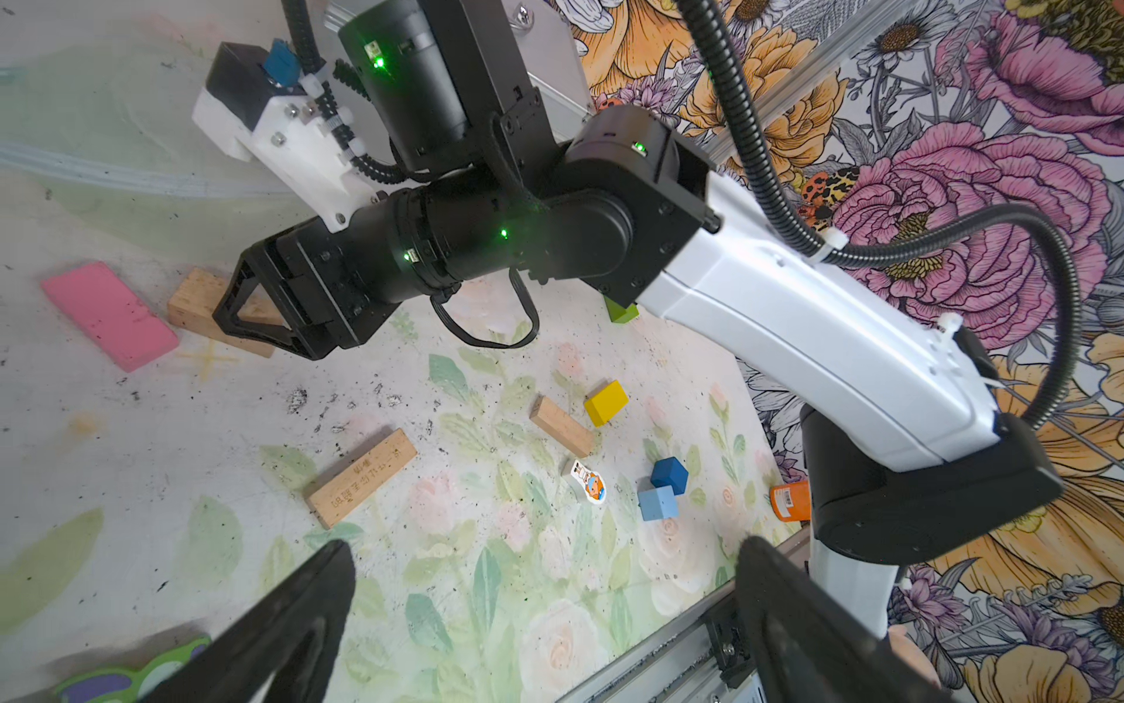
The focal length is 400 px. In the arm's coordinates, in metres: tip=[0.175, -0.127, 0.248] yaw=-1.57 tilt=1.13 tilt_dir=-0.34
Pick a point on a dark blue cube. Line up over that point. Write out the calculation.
Dark blue cube: at (669, 474)
Going straight down, the gripper lands at: (326, 590)
Error right in the picture ≈ 0.341 m
Error up in the picture ≈ 0.114 m
Picture right, in the arm's axes = (cos(yaw), sin(yaw)) = (cos(-1.57), sin(-1.57)) = (0.001, -1.000)
Picture up, in the arm's axes = (-sin(yaw), cos(yaw)) = (1.000, 0.001)
Move = error right × picture right + error up × picture up = 0.341 × (0.001, -1.000) + 0.114 × (1.000, 0.001) = (0.114, -0.341) m
Target = tip + move = (0.175, -0.127) + (0.114, -0.341) = (0.289, -0.468) m
Distance to move = √(0.114² + (-0.341)²) = 0.360 m
Lined up before moving (within 0.02 m)? 0.360 ≥ 0.02, so no
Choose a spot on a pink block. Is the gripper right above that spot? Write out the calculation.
Pink block: at (88, 291)
Going straight down, the gripper lands at: (326, 590)
Error right in the picture ≈ -0.172 m
Error up in the picture ≈ 0.140 m
Picture right, in the arm's axes = (cos(yaw), sin(yaw)) = (cos(-1.57), sin(-1.57)) = (0.001, -1.000)
Picture up, in the arm's axes = (-sin(yaw), cos(yaw)) = (1.000, 0.001)
Move = error right × picture right + error up × picture up = -0.172 × (0.001, -1.000) + 0.140 × (1.000, 0.001) = (0.140, 0.172) m
Target = tip + move = (0.175, -0.127) + (0.140, 0.172) = (0.315, 0.045) m
Distance to move = √(0.140² + 0.172²) = 0.222 m
Lined up (within 0.02 m)? 0.222 ≥ 0.02, so no
